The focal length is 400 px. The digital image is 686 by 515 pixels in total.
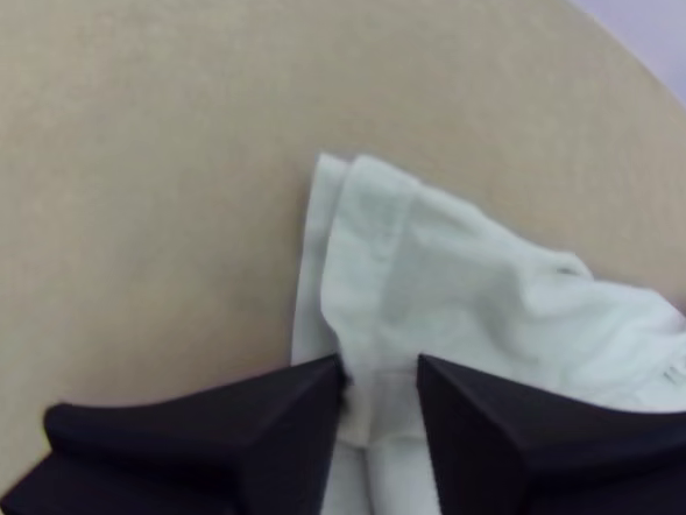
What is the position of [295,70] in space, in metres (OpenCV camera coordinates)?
(-0.020, -0.074, 0.146)

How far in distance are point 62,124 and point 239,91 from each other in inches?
2.66

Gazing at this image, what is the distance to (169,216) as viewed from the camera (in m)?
0.120

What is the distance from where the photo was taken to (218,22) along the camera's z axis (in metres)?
0.139

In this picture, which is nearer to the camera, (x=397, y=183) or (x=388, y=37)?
(x=397, y=183)

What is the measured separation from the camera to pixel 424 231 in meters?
0.128

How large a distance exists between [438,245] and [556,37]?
0.222 metres

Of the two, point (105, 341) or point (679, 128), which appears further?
point (679, 128)

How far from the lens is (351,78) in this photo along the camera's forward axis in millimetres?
155

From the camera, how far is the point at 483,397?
0.066 meters

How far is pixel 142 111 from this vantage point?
12.2cm

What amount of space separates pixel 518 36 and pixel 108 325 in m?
0.264

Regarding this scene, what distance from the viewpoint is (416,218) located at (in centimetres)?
12.9

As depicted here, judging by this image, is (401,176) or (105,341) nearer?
(105,341)

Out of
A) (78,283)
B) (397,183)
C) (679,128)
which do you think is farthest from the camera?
(679,128)

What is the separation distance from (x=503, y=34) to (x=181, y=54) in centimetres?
18.5

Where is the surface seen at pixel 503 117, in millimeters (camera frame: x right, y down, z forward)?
(80, -72, 184)

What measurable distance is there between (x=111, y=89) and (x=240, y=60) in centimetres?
5.1

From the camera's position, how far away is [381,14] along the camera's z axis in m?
0.170

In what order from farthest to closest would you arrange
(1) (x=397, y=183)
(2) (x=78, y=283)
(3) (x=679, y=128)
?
(3) (x=679, y=128)
(1) (x=397, y=183)
(2) (x=78, y=283)

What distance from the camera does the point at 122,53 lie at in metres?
0.122

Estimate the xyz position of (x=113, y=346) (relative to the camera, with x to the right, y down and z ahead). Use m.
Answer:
(-0.070, 0.026, 0.106)

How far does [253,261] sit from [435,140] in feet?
0.303
